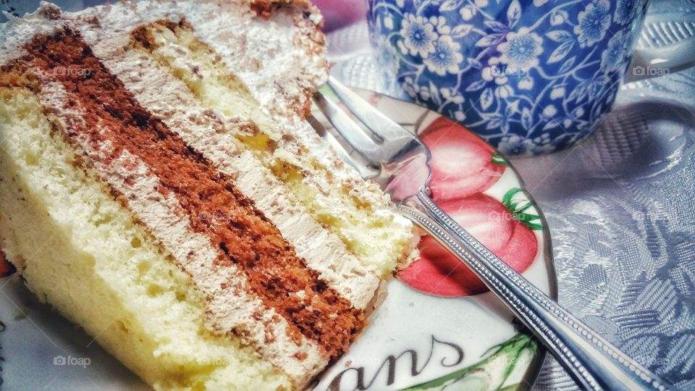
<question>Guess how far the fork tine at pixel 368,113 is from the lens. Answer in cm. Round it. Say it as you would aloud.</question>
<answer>Twenty-one centimetres</answer>
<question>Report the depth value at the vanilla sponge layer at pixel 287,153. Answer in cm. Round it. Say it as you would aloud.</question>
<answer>Nineteen centimetres</answer>
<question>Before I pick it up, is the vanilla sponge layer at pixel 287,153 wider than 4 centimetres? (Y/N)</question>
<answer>N</answer>
